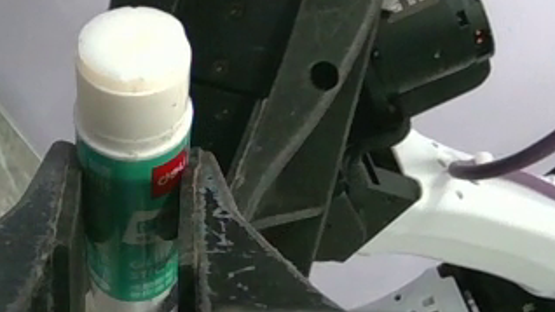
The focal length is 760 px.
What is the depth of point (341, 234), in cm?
33.7
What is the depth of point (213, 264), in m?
0.088
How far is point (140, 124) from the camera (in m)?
0.116
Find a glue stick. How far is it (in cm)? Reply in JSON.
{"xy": [133, 110], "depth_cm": 11.4}
